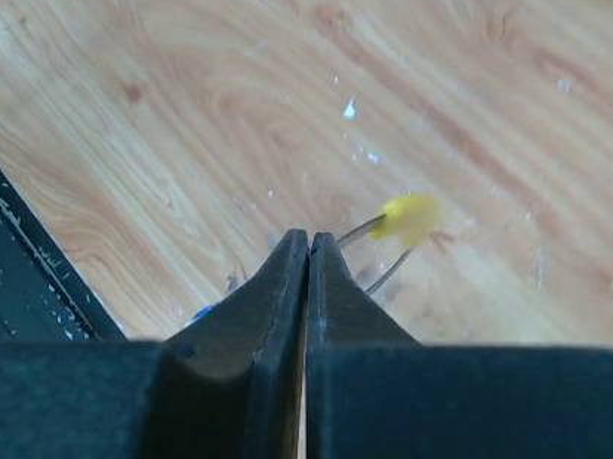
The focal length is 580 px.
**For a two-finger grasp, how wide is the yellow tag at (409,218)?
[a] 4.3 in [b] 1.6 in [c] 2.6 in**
b

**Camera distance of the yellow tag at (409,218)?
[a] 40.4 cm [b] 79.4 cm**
a

